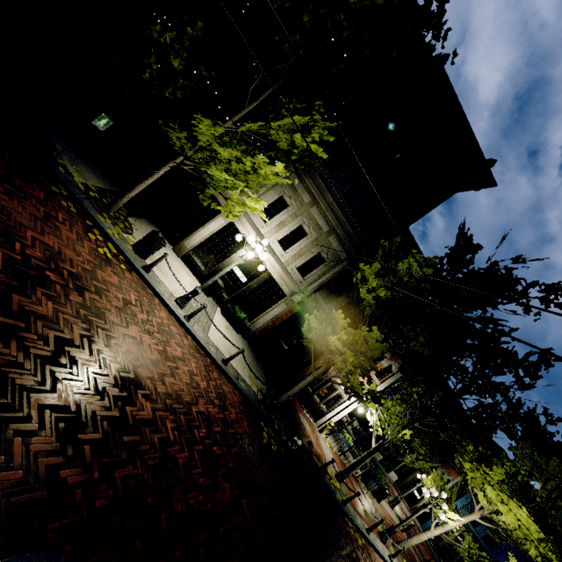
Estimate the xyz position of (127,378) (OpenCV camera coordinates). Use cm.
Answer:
(-294, 188, 538)

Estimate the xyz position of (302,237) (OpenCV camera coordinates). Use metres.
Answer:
(1.03, -2.08, 13.47)

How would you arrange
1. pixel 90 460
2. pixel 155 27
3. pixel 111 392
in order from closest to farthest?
pixel 90 460 < pixel 111 392 < pixel 155 27

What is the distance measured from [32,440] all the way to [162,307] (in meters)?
5.34

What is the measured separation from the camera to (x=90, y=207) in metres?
8.12

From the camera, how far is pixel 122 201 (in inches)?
360

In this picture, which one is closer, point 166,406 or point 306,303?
point 166,406

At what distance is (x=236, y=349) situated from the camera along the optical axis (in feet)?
38.9

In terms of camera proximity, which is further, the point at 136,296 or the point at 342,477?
the point at 342,477

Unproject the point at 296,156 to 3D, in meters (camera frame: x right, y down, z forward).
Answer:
(0.46, -3.72, 8.41)

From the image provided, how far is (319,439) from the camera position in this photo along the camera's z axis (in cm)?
1469

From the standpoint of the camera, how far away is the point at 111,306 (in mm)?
6383

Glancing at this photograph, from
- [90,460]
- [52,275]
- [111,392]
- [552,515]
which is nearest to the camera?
[90,460]

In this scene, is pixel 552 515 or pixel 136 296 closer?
pixel 136 296

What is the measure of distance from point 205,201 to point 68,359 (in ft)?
17.0

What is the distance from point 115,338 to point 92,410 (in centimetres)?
178

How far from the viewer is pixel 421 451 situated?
1220 inches

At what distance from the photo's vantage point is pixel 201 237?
504 inches

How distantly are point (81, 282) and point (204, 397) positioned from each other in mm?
4039

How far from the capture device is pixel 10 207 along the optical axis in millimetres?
5484

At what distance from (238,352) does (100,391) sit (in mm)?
5280

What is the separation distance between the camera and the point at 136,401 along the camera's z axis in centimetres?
521

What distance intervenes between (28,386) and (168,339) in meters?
3.99
